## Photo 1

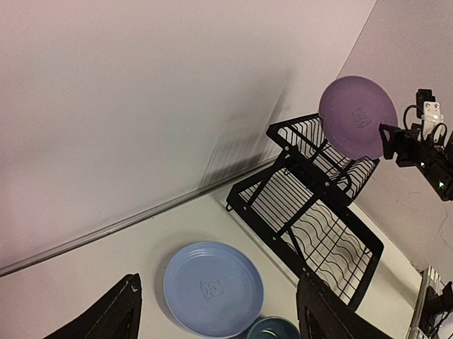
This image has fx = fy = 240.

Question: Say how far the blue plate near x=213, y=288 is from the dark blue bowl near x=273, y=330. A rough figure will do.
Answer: Approximately 146 mm

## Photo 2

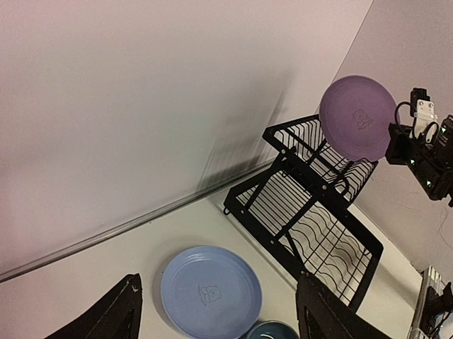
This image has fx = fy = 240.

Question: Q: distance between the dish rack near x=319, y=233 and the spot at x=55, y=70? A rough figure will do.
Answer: Approximately 664 mm

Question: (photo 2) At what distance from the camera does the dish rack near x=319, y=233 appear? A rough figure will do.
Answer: Approximately 600 mm

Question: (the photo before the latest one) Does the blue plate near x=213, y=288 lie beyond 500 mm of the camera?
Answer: Nope

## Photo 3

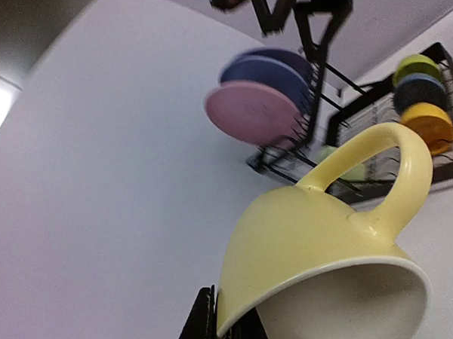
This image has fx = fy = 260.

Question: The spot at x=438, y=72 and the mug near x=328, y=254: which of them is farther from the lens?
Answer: The spot at x=438, y=72

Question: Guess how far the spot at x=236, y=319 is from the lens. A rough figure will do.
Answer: Approximately 67 mm

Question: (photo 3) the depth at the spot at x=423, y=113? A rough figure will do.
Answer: Approximately 330 mm

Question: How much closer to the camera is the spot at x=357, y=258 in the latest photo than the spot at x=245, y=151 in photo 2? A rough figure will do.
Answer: 594 mm

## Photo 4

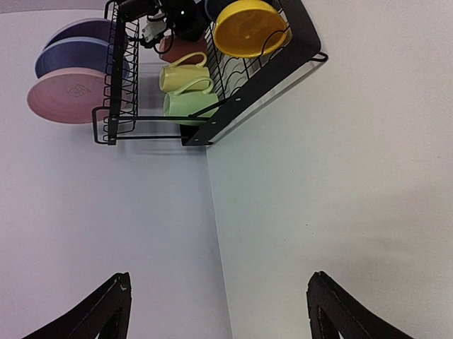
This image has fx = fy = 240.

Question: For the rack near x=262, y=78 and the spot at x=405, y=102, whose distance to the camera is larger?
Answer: The rack near x=262, y=78

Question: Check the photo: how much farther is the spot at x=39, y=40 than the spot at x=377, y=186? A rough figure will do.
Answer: Approximately 283 mm

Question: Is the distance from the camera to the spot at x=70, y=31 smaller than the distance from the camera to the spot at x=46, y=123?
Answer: Yep

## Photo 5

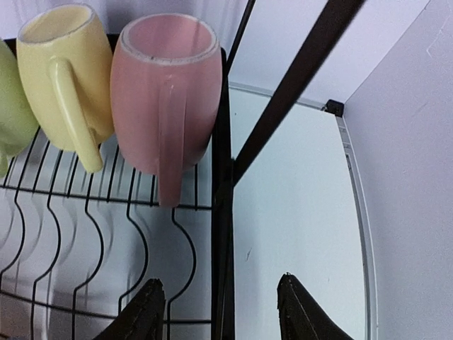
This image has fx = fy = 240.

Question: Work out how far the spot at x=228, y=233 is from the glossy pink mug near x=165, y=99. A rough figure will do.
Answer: Approximately 80 mm

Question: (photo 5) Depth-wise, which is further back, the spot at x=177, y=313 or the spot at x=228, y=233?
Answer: The spot at x=177, y=313

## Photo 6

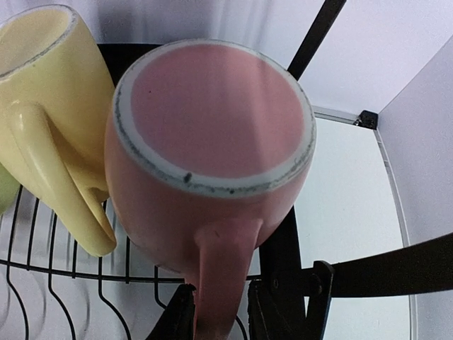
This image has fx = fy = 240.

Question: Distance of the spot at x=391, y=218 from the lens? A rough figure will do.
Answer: Approximately 216 mm

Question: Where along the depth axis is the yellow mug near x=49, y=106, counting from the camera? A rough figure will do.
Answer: Approximately 69 mm

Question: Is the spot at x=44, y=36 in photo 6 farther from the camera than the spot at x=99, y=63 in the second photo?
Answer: Nope

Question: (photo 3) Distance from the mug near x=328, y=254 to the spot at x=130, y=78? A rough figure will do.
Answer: Approximately 724 mm

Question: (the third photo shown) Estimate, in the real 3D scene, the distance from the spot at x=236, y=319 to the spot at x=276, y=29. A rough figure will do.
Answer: Approximately 189 mm

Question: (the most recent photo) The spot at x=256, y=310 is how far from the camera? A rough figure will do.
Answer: Approximately 72 mm

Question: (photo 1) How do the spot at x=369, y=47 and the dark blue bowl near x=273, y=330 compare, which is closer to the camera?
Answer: The dark blue bowl near x=273, y=330

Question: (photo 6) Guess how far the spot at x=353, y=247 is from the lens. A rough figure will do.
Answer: Approximately 194 mm

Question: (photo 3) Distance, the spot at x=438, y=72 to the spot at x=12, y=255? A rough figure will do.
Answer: Approximately 998 mm

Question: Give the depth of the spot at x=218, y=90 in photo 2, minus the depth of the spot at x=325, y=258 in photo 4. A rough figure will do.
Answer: 122 mm

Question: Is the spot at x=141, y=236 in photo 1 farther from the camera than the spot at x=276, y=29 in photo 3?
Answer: Yep

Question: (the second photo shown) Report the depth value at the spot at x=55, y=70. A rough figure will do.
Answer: Approximately 210 mm

